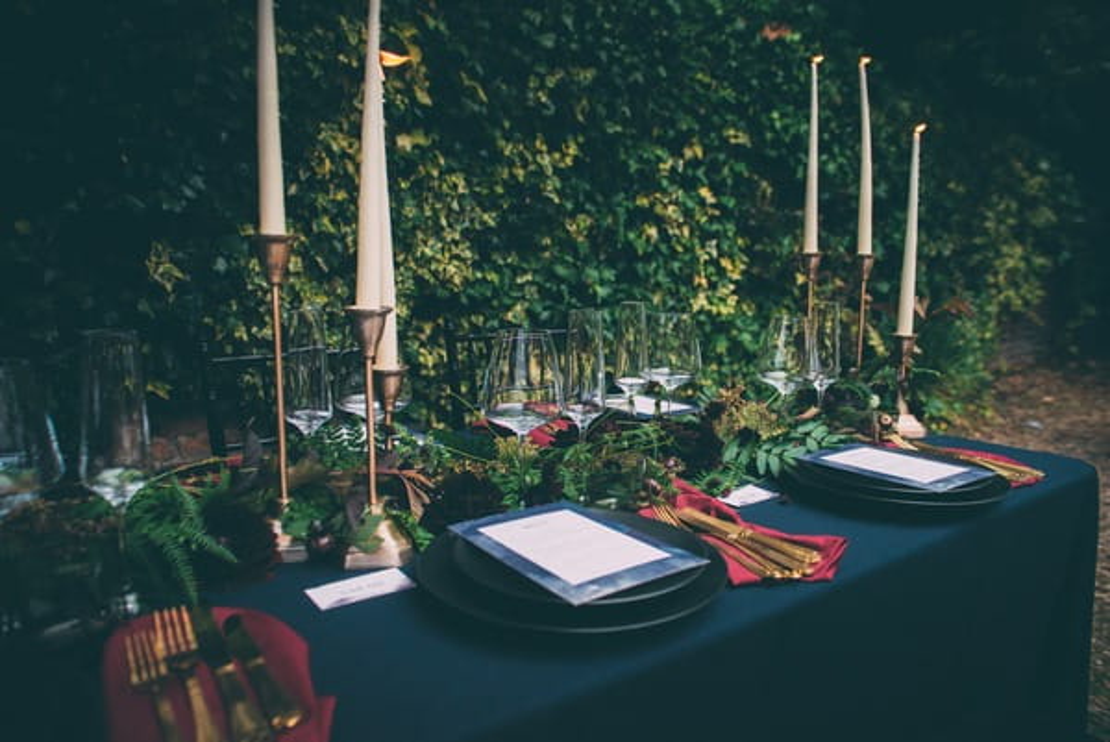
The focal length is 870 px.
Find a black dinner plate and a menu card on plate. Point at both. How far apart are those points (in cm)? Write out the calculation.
Black dinner plate: at (561, 615), depth ≈ 67.6 cm
Menu card on plate: at (574, 550), depth ≈ 74.7 cm
Offset in the image plane ≈ 3.8 cm
Depth offset = 74.7 − 67.6 = 7.1 cm
Distance = √(offset in the image plane² + depth offset²) = √(3.8² + 7.1²) = 8.1 cm
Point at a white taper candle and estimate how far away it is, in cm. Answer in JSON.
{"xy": [911, 247], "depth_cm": 123.4}
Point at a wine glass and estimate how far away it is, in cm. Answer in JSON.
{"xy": [113, 415], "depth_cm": 70.6}
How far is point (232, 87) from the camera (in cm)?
172.9
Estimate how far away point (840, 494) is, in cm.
98.2
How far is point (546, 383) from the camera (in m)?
0.92
